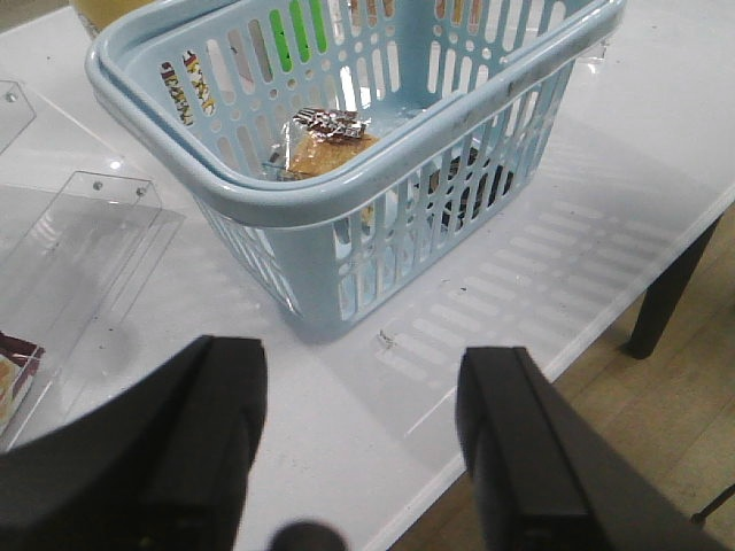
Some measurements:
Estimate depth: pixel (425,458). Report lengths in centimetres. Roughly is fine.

Roughly 37 cm.

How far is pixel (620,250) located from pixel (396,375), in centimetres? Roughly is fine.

21 cm or so.

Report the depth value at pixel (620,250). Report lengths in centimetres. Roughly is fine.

I'd estimate 46 cm.

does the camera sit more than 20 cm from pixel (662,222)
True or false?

True.

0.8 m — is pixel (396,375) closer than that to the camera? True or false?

True.

